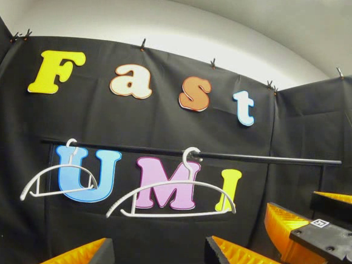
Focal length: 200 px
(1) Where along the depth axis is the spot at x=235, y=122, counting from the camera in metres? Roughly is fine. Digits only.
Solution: 1.3
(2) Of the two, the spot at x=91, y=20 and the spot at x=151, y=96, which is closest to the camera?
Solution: spot at x=151, y=96
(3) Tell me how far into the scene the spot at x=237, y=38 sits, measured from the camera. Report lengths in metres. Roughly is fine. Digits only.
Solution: 1.9
